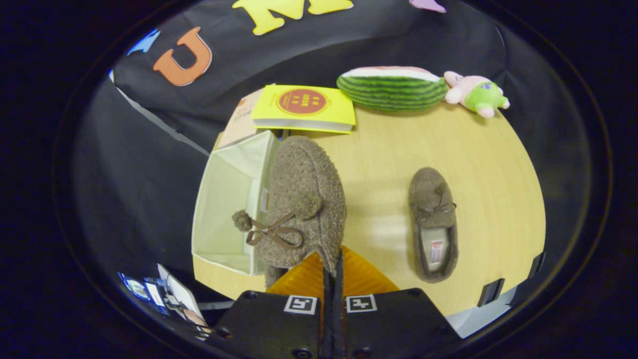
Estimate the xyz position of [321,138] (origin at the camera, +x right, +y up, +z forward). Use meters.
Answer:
(0.007, 0.131, 0.476)

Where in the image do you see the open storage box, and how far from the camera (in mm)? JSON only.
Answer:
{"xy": [226, 198], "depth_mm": 406}

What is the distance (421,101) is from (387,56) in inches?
13.16

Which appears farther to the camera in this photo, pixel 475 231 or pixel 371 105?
pixel 371 105

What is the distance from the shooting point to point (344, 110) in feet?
1.432

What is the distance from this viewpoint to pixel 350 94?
1.421 feet

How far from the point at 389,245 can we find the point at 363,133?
1.032 feet

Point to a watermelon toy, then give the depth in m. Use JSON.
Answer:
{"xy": [393, 88], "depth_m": 0.330}

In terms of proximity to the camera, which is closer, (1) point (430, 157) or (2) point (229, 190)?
(1) point (430, 157)

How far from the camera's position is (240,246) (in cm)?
41.0

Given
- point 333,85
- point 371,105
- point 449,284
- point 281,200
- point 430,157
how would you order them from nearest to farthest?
point 281,200
point 449,284
point 430,157
point 371,105
point 333,85

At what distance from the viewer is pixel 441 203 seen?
8.77 inches

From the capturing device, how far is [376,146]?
402 mm

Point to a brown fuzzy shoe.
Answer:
(304, 198)

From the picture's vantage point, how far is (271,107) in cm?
41.6

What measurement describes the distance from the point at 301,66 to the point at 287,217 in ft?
2.147

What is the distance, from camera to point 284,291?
0.079m

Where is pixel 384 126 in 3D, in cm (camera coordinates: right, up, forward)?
(16.9, 16.1, 42.2)

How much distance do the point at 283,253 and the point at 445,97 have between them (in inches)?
21.18

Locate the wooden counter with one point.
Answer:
(487, 160)

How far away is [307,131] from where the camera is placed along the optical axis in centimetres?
50.8

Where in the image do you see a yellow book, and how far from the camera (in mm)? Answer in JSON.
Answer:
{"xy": [304, 107], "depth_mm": 426}
